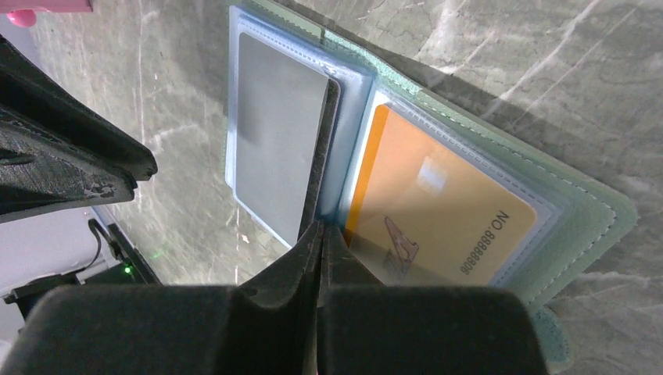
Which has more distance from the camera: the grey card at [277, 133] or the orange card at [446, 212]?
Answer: grey card
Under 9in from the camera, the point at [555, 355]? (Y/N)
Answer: Y.
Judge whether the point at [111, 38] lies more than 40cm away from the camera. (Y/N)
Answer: N.
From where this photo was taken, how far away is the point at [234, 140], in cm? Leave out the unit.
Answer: 16.4
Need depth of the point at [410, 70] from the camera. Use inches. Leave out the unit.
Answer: 4.0
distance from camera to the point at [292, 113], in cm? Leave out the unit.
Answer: 12.8
